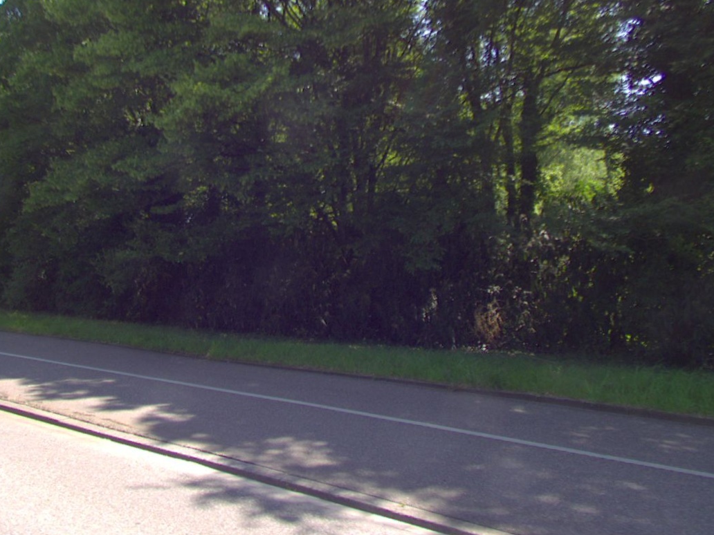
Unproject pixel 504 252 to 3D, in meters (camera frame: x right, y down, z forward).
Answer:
(3.51, -0.37, 17.69)

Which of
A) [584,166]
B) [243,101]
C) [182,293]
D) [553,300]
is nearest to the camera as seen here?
[243,101]

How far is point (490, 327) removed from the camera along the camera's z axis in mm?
16232

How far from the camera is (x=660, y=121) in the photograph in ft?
39.7

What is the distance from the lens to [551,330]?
50.6 ft

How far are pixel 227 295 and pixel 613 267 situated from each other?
8.94 m

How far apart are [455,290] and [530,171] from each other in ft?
21.8

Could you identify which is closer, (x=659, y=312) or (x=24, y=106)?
(x=659, y=312)

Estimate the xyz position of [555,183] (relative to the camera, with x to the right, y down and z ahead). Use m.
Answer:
(5.44, -2.30, 20.52)

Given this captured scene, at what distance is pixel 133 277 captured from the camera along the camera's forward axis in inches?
812

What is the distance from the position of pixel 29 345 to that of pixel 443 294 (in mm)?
9098

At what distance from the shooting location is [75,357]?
37.2ft

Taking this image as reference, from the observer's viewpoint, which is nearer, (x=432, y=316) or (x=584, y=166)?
(x=432, y=316)

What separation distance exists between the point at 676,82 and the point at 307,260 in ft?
30.3

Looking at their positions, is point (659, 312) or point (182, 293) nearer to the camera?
point (659, 312)

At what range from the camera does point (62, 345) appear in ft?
42.1

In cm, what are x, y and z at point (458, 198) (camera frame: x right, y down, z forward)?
(178, -122, 1299)

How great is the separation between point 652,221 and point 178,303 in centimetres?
1406

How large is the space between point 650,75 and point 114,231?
15676 millimetres

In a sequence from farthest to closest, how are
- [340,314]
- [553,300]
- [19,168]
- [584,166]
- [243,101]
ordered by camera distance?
1. [584,166]
2. [19,168]
3. [340,314]
4. [553,300]
5. [243,101]

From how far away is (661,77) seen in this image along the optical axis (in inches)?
623

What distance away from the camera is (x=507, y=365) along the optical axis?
10.2 m

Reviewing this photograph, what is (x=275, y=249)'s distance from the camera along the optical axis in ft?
67.1
